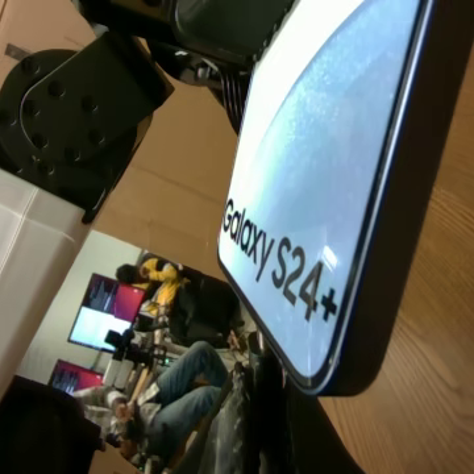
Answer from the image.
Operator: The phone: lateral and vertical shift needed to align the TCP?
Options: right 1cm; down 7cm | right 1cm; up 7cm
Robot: right 1cm; up 7cm
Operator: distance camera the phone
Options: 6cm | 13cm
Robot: 6cm
